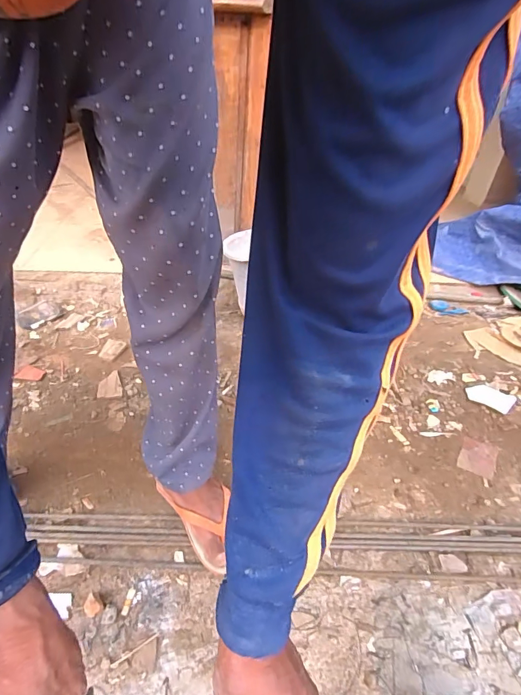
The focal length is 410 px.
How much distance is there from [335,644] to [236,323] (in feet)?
2.551

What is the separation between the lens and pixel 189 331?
1.753 ft

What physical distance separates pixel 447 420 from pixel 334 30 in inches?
35.84

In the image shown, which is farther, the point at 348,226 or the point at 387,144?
the point at 348,226

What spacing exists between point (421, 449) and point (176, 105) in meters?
0.769

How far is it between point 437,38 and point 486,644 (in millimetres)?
737

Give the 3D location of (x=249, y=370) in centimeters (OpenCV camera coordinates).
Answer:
(-0.9, 1.7, 27.8)

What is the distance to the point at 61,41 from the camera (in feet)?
1.328

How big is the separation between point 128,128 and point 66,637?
17.72 inches

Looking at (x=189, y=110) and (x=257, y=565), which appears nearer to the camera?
(x=257, y=565)

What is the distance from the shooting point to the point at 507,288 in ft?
4.314

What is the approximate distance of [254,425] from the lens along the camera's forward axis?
10.87 inches

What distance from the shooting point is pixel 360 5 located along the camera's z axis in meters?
0.163

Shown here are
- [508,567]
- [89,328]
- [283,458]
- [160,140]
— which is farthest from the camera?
[89,328]

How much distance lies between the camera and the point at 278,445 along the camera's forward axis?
0.888ft

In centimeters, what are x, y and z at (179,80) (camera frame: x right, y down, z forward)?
(-7.9, -25.0, 40.4)

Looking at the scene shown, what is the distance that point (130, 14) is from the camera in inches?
15.04

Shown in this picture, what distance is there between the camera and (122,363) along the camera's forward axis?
1.009 metres

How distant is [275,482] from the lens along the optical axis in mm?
277

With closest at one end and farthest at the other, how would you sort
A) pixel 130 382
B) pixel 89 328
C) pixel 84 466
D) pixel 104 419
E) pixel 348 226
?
pixel 348 226 < pixel 84 466 < pixel 104 419 < pixel 130 382 < pixel 89 328

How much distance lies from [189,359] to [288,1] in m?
0.394

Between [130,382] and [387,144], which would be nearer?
[387,144]

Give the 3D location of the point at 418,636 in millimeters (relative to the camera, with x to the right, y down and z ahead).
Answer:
(227, 424, 583)
